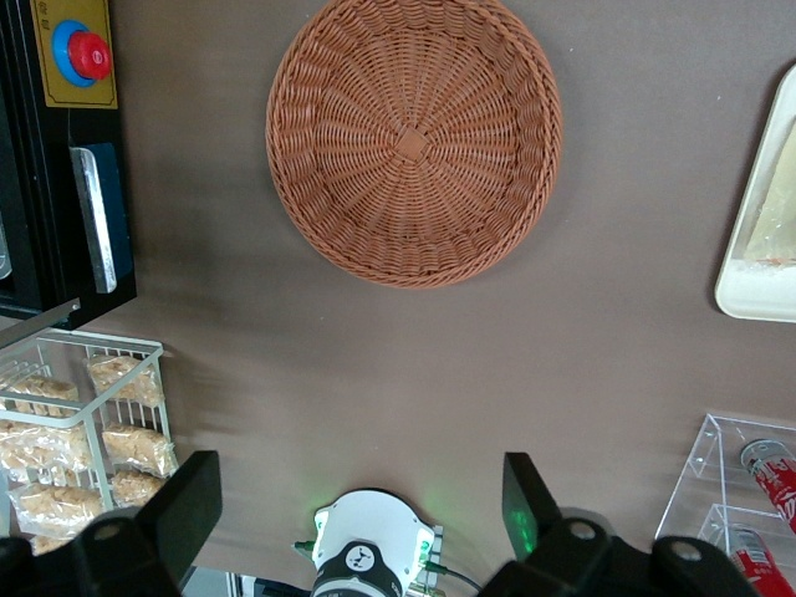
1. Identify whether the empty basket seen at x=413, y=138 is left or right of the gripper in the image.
right
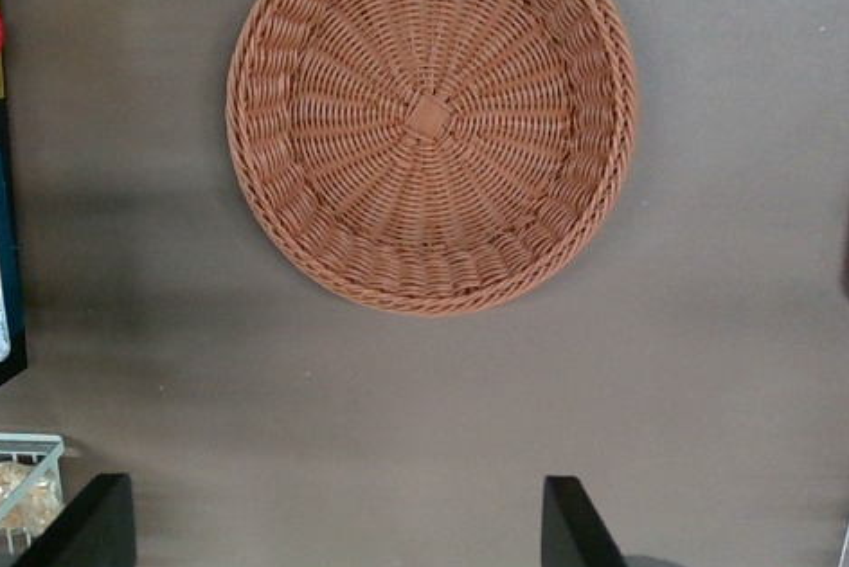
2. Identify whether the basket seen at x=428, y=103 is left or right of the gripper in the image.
right
